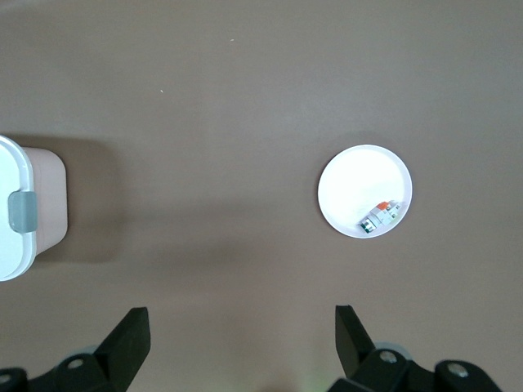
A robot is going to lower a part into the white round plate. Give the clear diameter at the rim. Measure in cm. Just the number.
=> 17.4
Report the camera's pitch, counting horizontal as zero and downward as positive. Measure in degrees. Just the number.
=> 82
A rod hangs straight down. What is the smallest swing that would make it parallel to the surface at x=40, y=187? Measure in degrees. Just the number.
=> 16
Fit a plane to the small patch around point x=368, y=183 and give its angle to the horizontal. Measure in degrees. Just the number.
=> 1
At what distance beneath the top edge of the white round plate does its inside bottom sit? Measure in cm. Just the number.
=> 1.2
